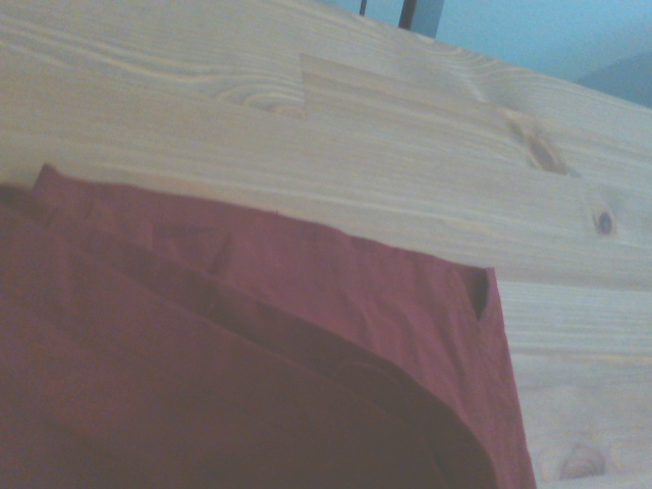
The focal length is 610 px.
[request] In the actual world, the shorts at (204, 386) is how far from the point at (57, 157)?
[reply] 11.5 centimeters or so.
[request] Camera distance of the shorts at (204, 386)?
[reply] I'd estimate 24.2 centimeters.
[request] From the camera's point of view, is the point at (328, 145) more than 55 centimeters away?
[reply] no
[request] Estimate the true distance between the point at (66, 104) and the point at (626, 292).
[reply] About 36.0 centimeters apart.
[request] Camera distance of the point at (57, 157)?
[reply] Its depth is about 26.2 centimeters.
